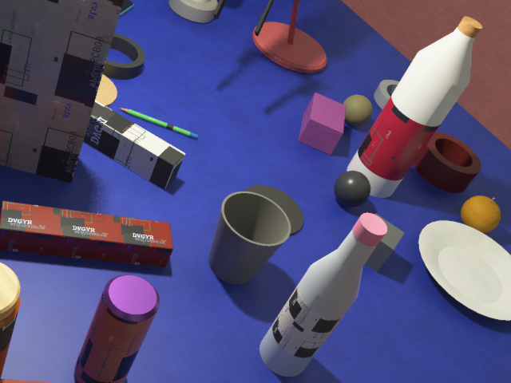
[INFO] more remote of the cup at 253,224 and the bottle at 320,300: the cup
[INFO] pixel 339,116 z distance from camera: 1181 mm
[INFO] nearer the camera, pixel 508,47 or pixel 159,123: pixel 159,123
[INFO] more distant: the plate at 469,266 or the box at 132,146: the plate
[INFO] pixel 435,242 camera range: 1093 mm
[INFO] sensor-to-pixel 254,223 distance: 902 mm
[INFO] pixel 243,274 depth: 864 mm
